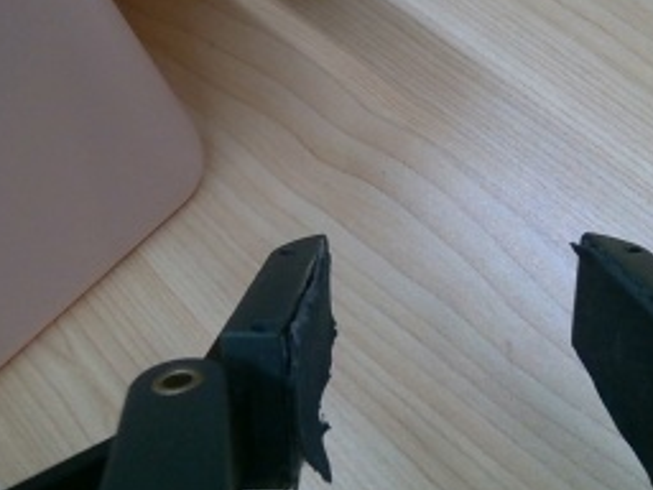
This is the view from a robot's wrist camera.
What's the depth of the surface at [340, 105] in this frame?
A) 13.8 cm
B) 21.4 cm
B) 21.4 cm
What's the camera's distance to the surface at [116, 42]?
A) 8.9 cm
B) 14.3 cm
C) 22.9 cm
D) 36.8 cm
B) 14.3 cm
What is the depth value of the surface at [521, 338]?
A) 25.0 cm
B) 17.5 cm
B) 17.5 cm
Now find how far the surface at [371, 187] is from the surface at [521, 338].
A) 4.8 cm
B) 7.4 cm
B) 7.4 cm
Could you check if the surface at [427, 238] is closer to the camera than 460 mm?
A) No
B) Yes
B) Yes
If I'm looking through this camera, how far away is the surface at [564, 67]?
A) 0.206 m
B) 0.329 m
A) 0.206 m
